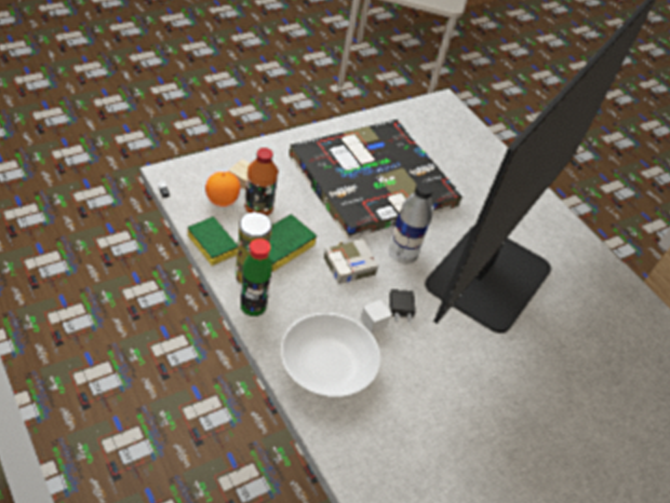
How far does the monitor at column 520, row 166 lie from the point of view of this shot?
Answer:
0.96 m.
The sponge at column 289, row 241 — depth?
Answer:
1.31 m.
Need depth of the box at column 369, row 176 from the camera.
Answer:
1.46 m.
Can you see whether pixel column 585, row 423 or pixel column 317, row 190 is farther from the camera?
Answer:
Pixel column 317, row 190.
